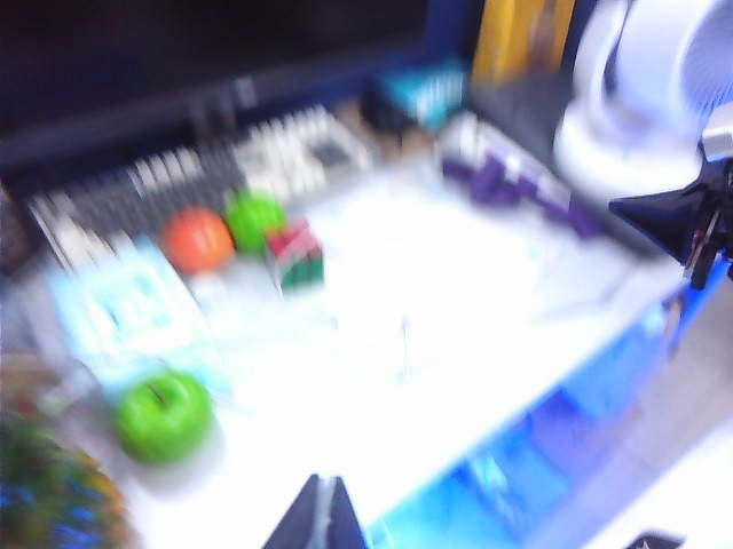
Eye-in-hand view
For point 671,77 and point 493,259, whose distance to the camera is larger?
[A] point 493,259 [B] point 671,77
[A]
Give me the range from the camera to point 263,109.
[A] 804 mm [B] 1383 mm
[A]
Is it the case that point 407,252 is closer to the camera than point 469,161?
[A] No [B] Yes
[B]
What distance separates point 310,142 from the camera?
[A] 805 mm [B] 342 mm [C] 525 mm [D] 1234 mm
[A]
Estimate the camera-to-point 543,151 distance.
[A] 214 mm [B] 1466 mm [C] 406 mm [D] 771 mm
[D]
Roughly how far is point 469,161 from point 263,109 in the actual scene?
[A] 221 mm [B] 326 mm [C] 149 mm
[B]
